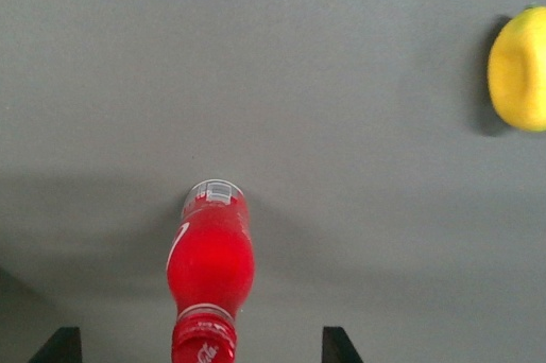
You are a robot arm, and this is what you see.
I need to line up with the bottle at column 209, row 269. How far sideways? 0.3 centimeters right
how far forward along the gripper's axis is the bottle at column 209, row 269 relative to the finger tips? 5.4 centimeters
